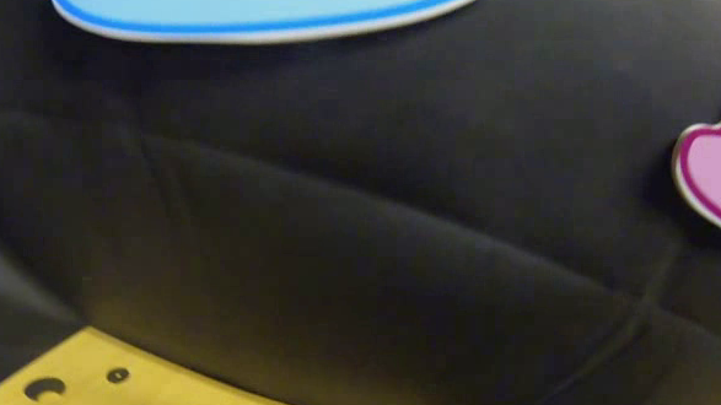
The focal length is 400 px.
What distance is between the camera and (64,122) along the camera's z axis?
0.22 m

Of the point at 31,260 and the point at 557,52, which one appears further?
the point at 31,260

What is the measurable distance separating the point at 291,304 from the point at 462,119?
17.5 cm

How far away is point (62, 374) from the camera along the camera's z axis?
28.9cm

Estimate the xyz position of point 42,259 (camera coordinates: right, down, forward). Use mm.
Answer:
(-317, 40, 296)

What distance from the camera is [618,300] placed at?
0.675ft

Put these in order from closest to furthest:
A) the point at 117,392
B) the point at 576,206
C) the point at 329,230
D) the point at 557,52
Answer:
the point at 557,52, the point at 576,206, the point at 329,230, the point at 117,392

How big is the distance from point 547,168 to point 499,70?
62 mm

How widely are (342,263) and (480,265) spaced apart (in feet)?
0.27

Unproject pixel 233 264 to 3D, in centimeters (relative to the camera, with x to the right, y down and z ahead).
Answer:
(-8.5, 4.5, 25.1)

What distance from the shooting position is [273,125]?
0.678ft

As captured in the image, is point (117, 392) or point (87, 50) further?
point (117, 392)

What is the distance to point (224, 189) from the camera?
228 millimetres

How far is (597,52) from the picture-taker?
162 mm

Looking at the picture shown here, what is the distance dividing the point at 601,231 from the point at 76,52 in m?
0.35

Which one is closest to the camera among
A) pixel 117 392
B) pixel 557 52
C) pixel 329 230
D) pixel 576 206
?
pixel 557 52

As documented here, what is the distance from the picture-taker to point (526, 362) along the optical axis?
9.42 inches

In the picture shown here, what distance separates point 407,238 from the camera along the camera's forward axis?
8.67 inches

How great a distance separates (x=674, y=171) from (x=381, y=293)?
0.20 m

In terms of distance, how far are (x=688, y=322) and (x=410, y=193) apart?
227mm

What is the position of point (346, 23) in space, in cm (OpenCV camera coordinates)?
(-0.6, -10.2, 17.7)

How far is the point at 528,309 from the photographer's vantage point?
223 millimetres

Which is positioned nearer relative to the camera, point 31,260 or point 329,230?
point 329,230
